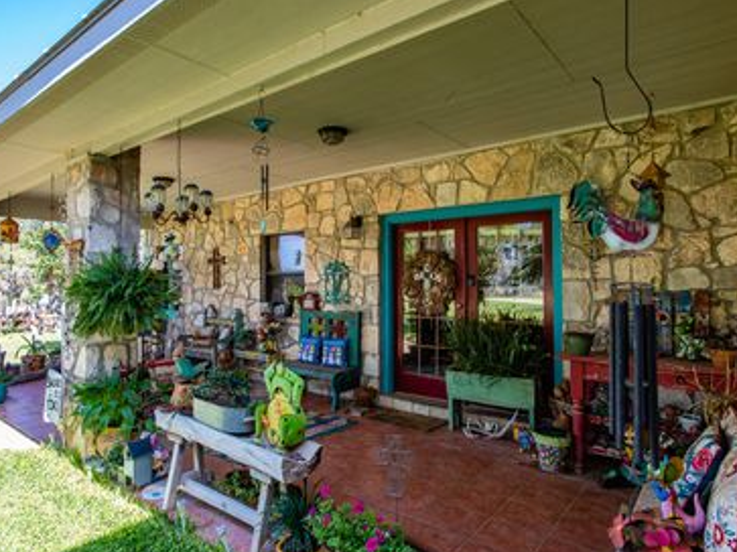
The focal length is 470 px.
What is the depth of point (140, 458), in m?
3.060
